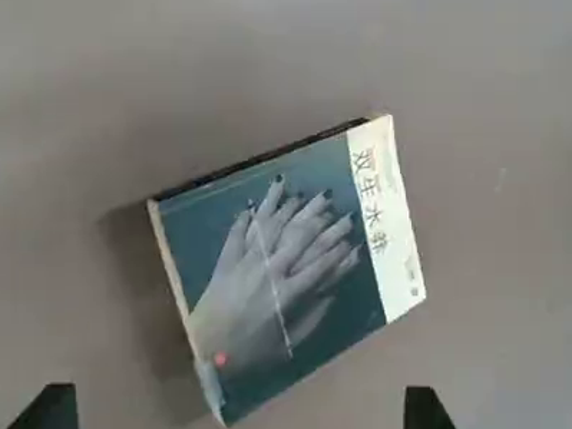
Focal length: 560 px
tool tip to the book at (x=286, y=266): 9.5 inches.
